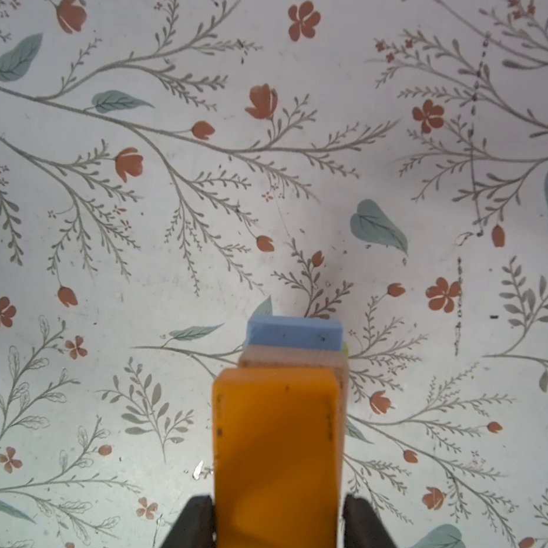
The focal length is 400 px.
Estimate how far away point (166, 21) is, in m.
0.20
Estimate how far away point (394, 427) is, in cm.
20.6
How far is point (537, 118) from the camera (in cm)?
18.6
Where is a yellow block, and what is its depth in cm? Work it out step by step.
Location: (276, 424)
Opposite edges: (215, 503), (338, 503)
Apparent size = 338 - 215 = 123 px
True size ≈ 2.8 cm
Distance = focal length × true size / apparent size = 400 × 2.8 / 123 = 9.1 cm
